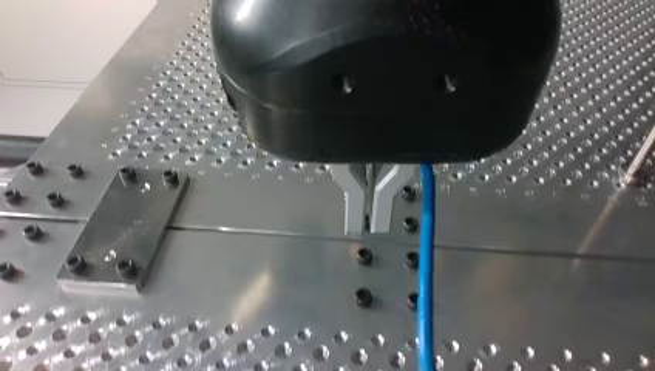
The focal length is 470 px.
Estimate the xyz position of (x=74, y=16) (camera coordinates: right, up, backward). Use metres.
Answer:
(-0.809, 0.577, -1.476)

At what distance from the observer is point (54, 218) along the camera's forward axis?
313 mm

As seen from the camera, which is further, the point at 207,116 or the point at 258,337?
the point at 207,116

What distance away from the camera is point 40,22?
1.495 m

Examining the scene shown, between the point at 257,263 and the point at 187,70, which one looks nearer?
the point at 257,263

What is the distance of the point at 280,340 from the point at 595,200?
0.243 metres

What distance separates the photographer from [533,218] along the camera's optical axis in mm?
323

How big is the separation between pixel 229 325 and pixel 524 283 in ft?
0.575

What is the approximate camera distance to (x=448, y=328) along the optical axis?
261mm

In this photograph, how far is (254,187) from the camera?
338 millimetres

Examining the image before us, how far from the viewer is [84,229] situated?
0.300m

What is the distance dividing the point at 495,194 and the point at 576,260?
7.0 centimetres

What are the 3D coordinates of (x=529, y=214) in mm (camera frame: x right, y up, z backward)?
(136, -10, -326)

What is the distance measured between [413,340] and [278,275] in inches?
3.42

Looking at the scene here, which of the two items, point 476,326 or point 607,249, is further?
point 607,249

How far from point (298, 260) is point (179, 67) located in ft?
0.872

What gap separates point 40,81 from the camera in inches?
65.13

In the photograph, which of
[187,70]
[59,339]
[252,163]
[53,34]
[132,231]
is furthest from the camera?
[53,34]

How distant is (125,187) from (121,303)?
0.094 meters

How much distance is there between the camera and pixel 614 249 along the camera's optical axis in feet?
1.000

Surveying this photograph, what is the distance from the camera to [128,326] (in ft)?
0.846

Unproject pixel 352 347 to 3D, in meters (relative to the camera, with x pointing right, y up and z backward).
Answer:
(0.011, -0.079, -0.252)

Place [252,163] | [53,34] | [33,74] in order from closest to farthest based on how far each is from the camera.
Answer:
1. [252,163]
2. [53,34]
3. [33,74]
